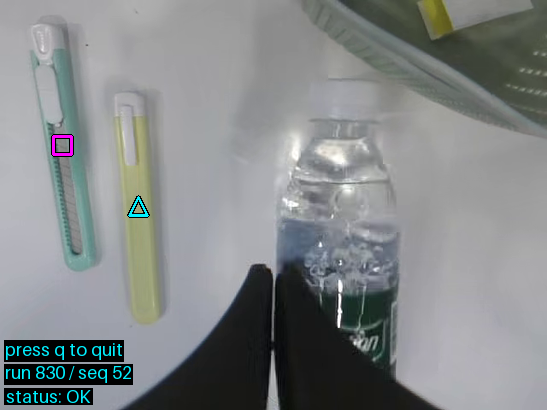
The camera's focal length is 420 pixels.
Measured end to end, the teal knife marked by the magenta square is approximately 12.7 cm.
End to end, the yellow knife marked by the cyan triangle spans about 12.7 cm.
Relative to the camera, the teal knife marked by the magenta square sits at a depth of 21.5 cm.
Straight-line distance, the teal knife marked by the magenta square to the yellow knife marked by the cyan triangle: 4.8 cm.
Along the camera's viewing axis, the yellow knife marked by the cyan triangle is 22.2 cm out.
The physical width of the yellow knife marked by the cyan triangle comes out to 1.5 cm.
